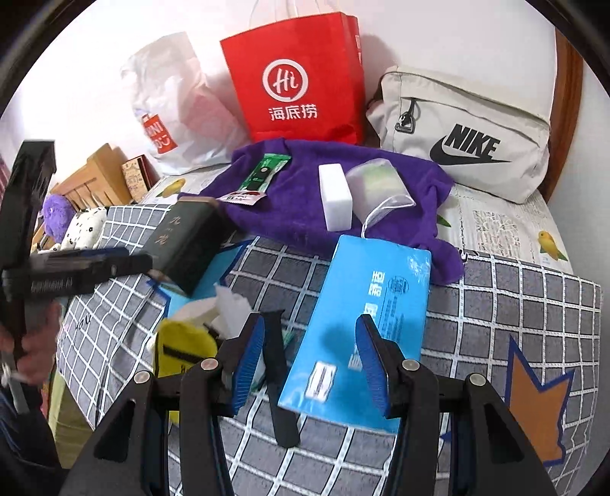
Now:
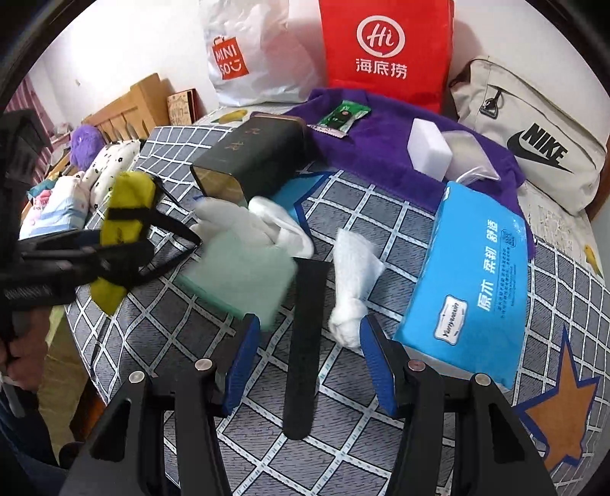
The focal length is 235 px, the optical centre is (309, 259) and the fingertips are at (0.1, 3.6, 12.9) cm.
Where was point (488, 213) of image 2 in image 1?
[375, 263]
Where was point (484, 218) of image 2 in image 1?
[369, 271]
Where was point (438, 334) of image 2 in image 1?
[308, 393]
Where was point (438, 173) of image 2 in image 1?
[345, 220]
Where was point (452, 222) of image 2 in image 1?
[337, 282]
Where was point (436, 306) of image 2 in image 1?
[309, 371]
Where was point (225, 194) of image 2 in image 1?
[165, 281]
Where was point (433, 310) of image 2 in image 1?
[306, 375]
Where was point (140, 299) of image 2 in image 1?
[121, 373]
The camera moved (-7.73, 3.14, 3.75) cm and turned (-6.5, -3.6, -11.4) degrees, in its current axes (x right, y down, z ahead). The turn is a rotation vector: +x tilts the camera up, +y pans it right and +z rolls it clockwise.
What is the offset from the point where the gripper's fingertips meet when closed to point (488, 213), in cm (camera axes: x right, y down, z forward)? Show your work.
Same point in image 1: (375, 263)
Lens distortion: too large to triangulate
Depth ≈ 14.8 cm
Right of the camera ≈ 14.5 cm
Down from the camera ≈ -3.8 cm
Offset = (right, down, depth) - fingertips = (14.5, -3.8, 14.8) - (0.1, 3.6, 12.9) = (14.4, -7.4, 1.9) cm
If I closed now, would that point be between the fingertips? no
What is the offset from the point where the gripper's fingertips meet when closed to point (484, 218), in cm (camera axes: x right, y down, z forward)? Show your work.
Same point in image 1: (369, 271)
Lens distortion: too large to triangulate
Depth ≈ 14.5 cm
Right of the camera ≈ 13.7 cm
Down from the camera ≈ -3.2 cm
Offset = (right, down, depth) - fingertips = (13.7, -3.2, 14.5) - (0.1, 3.6, 12.9) = (13.6, -6.8, 1.6) cm
If I closed now, would that point be between the fingertips? no
